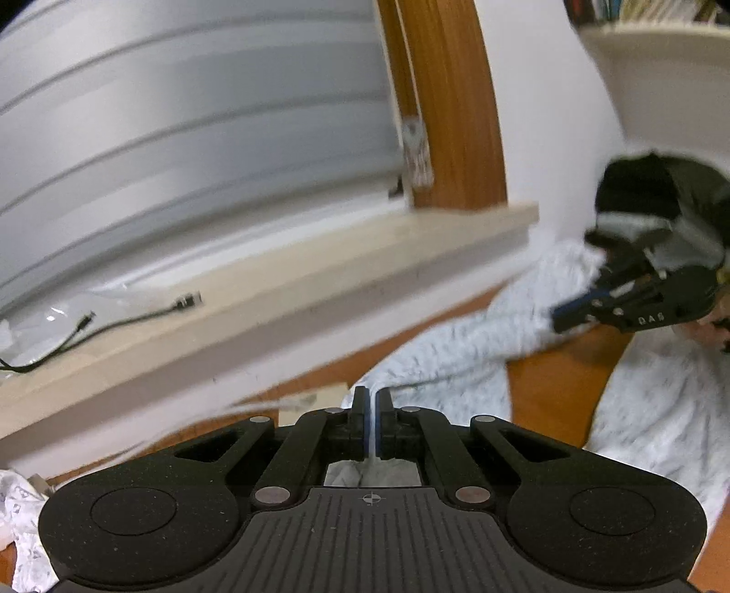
Query: Tell me if the orange-brown table at column 556, row 396 is beyond 370 mm from the camera. Write 1 for yes and 0 for no.
Result: 0
Query: I'd like the distance from the camera to point column 411, row 414. Give it in mm. Just the number.
Result: 105
Query: Less than 640 mm between the lens and the grey slatted shutter at column 183, row 136? Write 1 for yes and 0 for no.
Result: 1
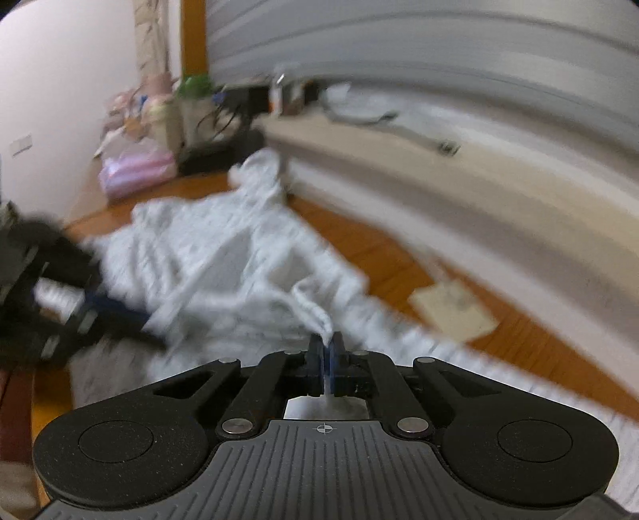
Query: Tell me if point column 544, row 157 is beyond 500 mm from the camera. Write 1 for yes and 0 for no.
Result: 0
Query: I'd like the distance from the camera to the pink pack at column 136, row 168. Give it in mm. Just the number.
Result: 475
Query: Less than 430 mm between the lens and the garment at column 208, row 240? Write 1 for yes and 0 for no.
Result: 1
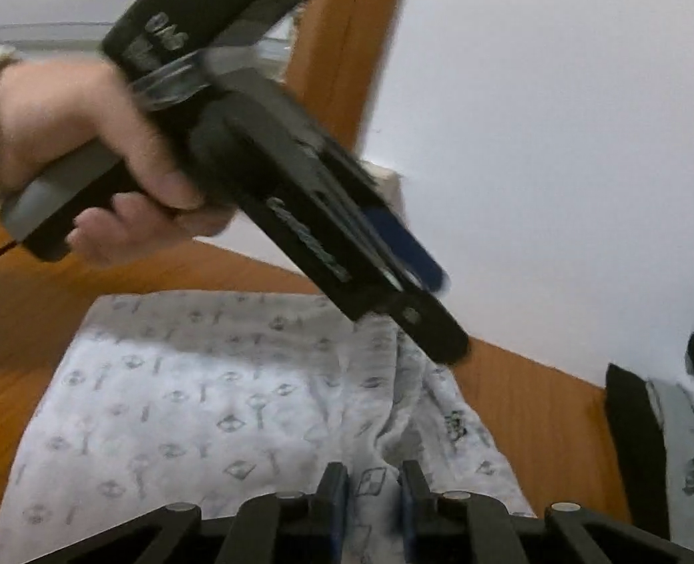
Query: Tell me if point column 626, row 410 is beyond 670 mm from the camera. Write 1 for yes and 0 for no.
Result: 0
Query: I'd like the distance from the camera to point column 101, row 20. Give it in mm. Just the number.
Result: 547
Query: Less than 200 mm between the lens and point column 676, row 157? Write 1 for yes and 0 for no.
Result: 0
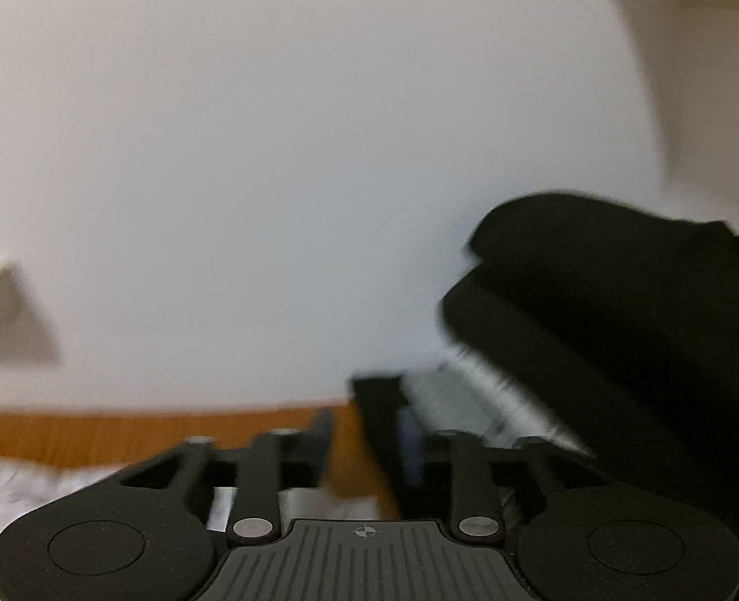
Query: Tell me if point column 128, row 264 is beyond 150 mm from the camera. Write 1 for yes and 0 for no.
Result: 1
Query: I'd like the distance from the camera to point column 197, row 165. Give it in mm. Just the number.
Result: 185
Query: Less than 89 mm between the lens and point column 172, row 80? Write 1 for yes and 0 for no.
Result: 0
